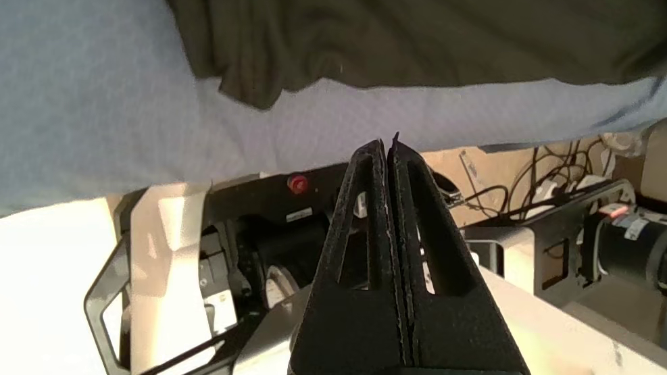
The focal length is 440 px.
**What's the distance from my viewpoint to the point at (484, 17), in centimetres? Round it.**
26

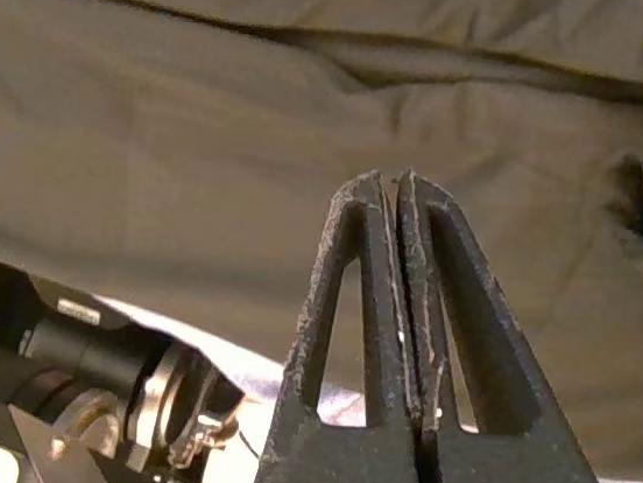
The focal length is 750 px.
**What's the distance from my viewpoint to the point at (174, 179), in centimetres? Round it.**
26

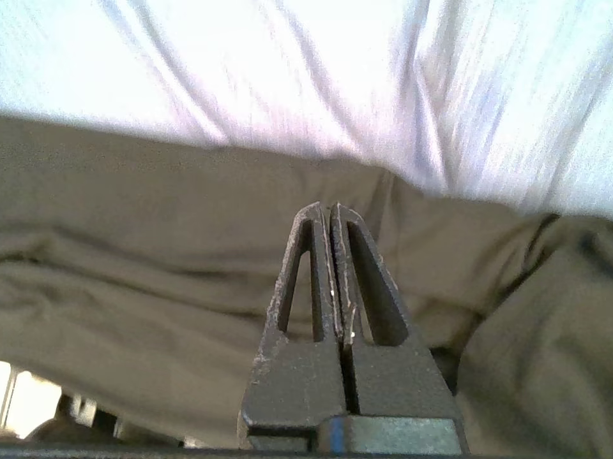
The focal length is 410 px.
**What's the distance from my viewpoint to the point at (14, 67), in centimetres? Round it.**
35

